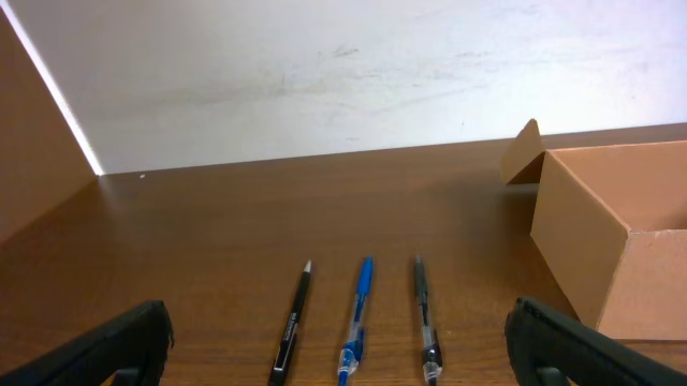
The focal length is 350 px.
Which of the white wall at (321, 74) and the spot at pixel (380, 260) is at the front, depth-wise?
spot at pixel (380, 260)
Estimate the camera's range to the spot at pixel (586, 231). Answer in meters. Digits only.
0.257
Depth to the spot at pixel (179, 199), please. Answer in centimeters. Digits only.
55.1
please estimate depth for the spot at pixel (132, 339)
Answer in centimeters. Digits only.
7.9
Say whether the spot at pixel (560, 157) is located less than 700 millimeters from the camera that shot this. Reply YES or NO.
YES
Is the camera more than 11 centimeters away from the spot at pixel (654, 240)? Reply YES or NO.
YES
